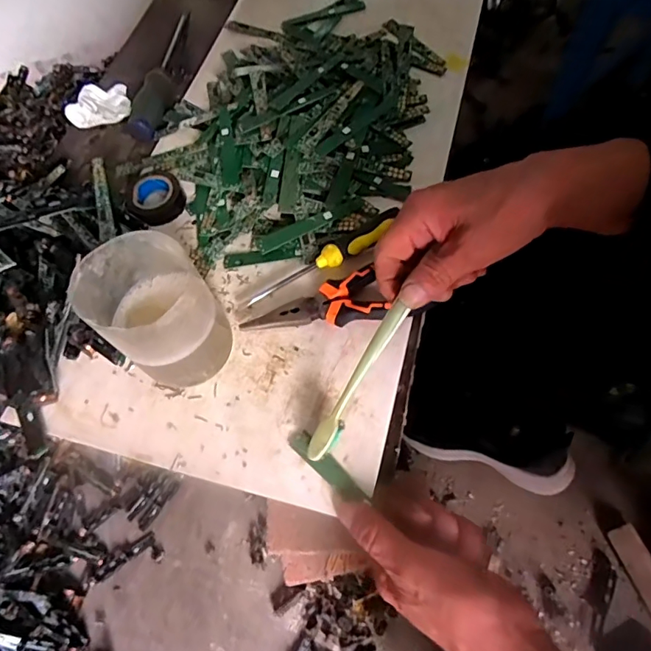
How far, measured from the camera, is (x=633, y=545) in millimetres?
648

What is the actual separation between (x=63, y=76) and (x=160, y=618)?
1116mm

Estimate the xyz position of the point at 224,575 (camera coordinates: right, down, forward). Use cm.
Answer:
(-14.8, 36.6, 70.9)

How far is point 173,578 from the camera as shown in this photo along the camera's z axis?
71.1 centimetres

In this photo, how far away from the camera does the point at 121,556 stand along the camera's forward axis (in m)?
0.728

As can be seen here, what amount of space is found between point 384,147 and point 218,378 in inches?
10.24

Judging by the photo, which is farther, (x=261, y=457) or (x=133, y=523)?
(x=133, y=523)

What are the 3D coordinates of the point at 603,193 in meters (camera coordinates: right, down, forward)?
(0.169, -0.081, 0.295)

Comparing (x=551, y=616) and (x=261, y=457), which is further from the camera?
(x=551, y=616)

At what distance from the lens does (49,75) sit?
1.089 metres

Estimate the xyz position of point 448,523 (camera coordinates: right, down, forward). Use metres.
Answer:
(0.077, 0.123, 0.302)

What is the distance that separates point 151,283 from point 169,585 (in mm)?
551

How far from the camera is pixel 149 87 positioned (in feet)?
1.653

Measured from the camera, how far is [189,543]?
731 mm

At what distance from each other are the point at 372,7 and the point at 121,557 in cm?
81.7

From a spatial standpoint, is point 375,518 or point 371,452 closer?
point 375,518

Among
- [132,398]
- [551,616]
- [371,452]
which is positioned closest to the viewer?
[371,452]

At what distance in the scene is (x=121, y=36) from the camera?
43.34 inches

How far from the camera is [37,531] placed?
740mm

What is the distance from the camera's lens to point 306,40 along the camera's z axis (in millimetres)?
532

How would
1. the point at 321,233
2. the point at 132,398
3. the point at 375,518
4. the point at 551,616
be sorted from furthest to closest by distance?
the point at 551,616
the point at 321,233
the point at 132,398
the point at 375,518

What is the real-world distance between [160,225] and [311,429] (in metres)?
0.240

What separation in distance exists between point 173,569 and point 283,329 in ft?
1.711
